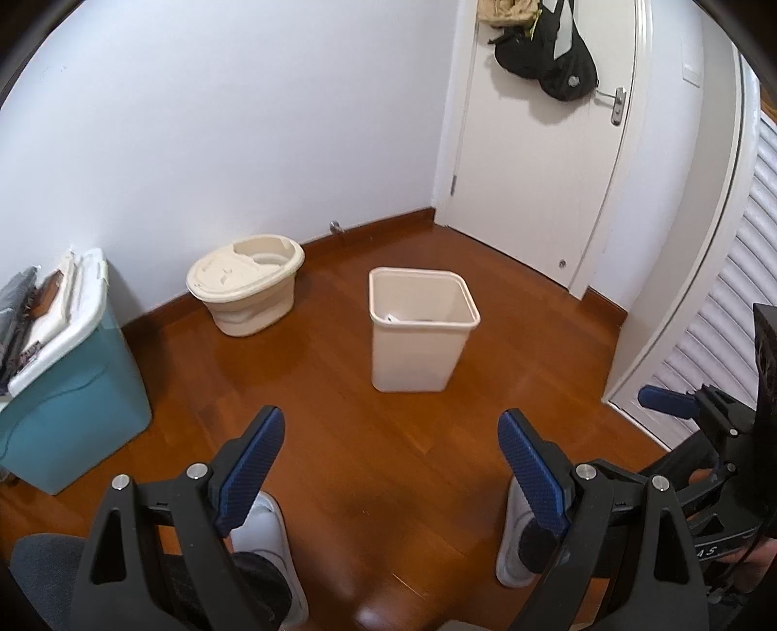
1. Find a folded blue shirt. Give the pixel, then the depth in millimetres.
not in this picture
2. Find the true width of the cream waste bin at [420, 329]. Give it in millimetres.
222 mm
